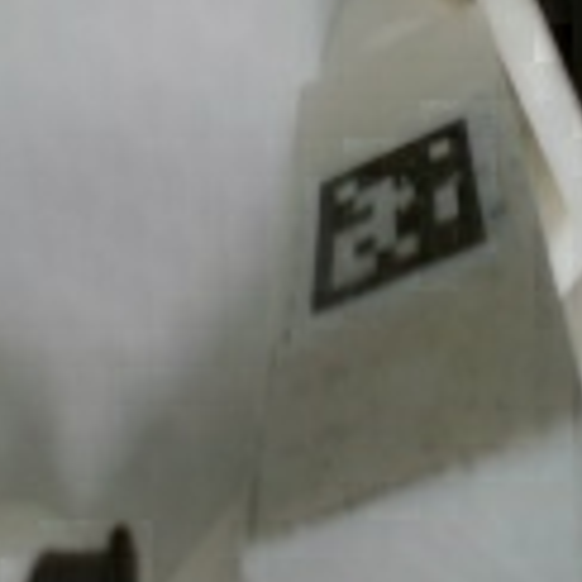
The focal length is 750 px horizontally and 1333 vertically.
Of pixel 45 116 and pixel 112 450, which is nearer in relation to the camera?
pixel 45 116

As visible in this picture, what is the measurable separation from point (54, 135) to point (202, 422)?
47mm

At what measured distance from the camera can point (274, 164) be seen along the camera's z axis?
154mm

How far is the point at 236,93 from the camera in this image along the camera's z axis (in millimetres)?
150

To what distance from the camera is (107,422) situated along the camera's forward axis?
175 mm

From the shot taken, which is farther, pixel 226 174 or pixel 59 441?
pixel 59 441

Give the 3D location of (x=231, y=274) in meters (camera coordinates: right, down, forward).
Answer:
(-0.013, -0.002, 0.161)

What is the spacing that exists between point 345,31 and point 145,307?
0.06m

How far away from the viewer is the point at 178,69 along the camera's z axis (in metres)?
0.15

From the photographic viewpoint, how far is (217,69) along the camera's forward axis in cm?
14.9

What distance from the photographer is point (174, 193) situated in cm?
15.8

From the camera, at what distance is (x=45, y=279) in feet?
0.55

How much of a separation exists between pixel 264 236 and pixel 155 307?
2.6 cm

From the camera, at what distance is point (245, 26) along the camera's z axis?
14.6 cm

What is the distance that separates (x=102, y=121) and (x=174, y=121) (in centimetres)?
1.4

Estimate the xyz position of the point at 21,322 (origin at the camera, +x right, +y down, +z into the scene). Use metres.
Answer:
(-0.058, 0.004, 0.169)

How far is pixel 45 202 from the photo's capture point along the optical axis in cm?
16.1

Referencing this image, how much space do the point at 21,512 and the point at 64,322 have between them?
32 millimetres

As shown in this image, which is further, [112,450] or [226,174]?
[112,450]

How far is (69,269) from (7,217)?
0.01 metres

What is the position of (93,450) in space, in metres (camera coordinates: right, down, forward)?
(-0.045, 0.020, 0.177)
